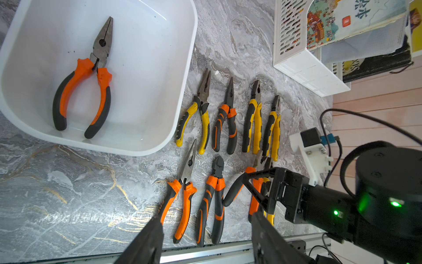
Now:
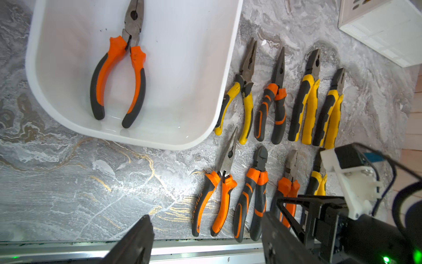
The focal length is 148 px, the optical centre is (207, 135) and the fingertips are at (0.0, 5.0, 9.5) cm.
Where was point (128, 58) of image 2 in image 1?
[95, 77]
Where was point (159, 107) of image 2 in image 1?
[122, 123]
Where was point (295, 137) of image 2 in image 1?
[247, 148]
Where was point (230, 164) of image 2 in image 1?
[190, 171]
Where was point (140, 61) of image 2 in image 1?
[107, 80]
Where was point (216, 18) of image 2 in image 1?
[176, 51]
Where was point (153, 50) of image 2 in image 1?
[119, 72]
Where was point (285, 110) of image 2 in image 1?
[236, 126]
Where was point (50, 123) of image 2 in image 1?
[2, 134]
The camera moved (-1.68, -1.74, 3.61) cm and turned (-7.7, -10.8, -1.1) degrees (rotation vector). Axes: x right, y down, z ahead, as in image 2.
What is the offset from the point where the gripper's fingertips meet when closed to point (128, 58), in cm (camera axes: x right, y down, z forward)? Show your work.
Match in image 1: (95, 77)
Lens distortion: small
With the camera's turn undone = (95, 77) rotated by (7.7, 10.8, 1.1) degrees = (130, 59)
Disparity in x = 130 - 128 = 2 px, too small to triangulate
Depth by eye ≈ 18.9 cm
Right of the camera ≈ -10.0 cm
Down from the camera ≈ -9.2 cm
Offset = (right, down, depth) - fingertips = (-10.0, -9.2, 18.9) - (0.0, 5.0, 9.5) = (-10.0, -14.2, 9.4) cm
Between the fingers? no
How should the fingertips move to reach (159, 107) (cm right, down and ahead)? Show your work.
Match in image 1: (122, 123)
Lens distortion: small
With the camera's turn undone = (122, 123) rotated by (7.7, 10.8, 1.1) degrees = (155, 103)
Disparity in x = 155 - 159 = -4 px, too small to triangulate
Depth by eye ≈ 20.4 cm
Right of the camera ≈ -6.7 cm
Down from the camera ≈ -3.5 cm
Offset = (right, down, depth) - fingertips = (-6.7, -3.5, 20.4) - (0.0, 5.0, 9.5) = (-6.7, -8.5, 10.9) cm
Between the fingers? no
